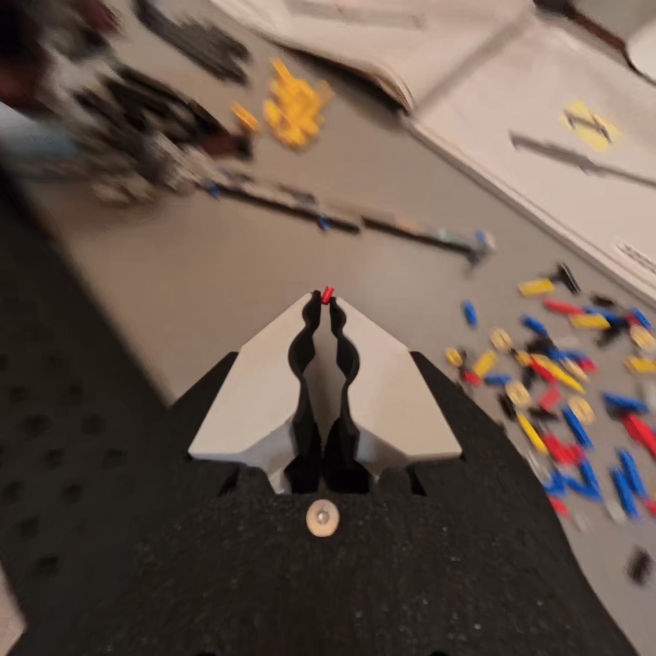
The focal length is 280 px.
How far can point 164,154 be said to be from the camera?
214mm

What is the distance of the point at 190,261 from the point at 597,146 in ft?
1.111

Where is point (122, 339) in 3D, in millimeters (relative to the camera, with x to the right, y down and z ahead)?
(-136, 8, 182)

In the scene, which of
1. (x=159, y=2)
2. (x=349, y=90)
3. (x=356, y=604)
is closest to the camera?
(x=356, y=604)

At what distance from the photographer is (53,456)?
14.4 cm

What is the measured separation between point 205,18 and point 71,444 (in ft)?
1.237

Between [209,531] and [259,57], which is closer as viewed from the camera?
[209,531]

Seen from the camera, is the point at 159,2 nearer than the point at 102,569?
No

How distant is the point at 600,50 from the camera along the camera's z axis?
10.44 inches

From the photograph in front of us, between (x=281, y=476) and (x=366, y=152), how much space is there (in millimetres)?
247

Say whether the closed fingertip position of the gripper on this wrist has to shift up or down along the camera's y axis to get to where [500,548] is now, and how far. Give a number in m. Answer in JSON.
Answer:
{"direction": "down", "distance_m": 0.052}

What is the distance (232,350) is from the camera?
0.182 m

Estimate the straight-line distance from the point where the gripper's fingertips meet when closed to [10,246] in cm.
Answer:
20.7

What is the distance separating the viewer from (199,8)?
0.875 ft

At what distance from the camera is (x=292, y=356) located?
0.093 m

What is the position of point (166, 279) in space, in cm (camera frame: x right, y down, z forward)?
(-11.4, -3.4, 19.4)

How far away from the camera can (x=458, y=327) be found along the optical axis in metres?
0.188

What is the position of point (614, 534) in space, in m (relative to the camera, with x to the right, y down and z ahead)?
(0.161, 0.116, 0.155)

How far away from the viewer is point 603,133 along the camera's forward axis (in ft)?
0.758

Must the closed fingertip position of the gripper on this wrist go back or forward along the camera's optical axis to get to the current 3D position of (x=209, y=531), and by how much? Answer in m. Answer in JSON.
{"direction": "back", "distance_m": 0.104}

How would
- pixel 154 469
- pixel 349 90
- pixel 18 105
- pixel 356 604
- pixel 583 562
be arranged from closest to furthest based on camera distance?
pixel 356 604, pixel 154 469, pixel 583 562, pixel 18 105, pixel 349 90

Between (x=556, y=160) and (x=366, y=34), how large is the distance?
203mm

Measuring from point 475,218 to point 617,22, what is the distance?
11.43 inches

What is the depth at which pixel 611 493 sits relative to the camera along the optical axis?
161 millimetres

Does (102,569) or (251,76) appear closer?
(102,569)

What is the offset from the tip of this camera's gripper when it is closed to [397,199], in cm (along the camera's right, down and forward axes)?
(5.6, -8.6, 6.3)

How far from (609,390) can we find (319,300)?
0.648ft
